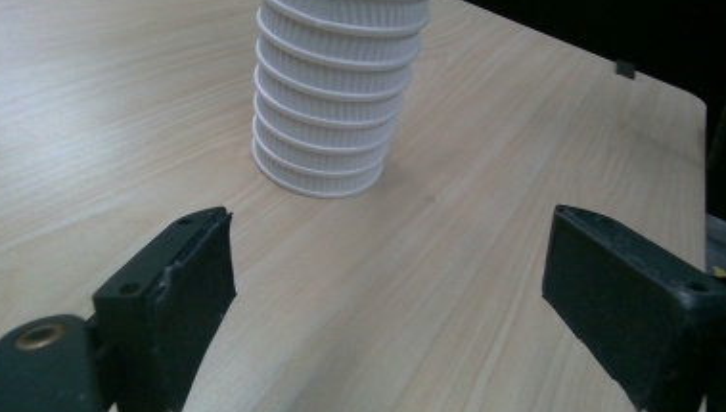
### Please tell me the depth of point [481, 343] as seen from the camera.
0.182 metres

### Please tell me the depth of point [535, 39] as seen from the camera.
0.502 metres

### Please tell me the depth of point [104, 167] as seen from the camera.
0.208 metres

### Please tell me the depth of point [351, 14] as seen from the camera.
0.159 metres

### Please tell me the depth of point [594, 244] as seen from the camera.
0.081 metres

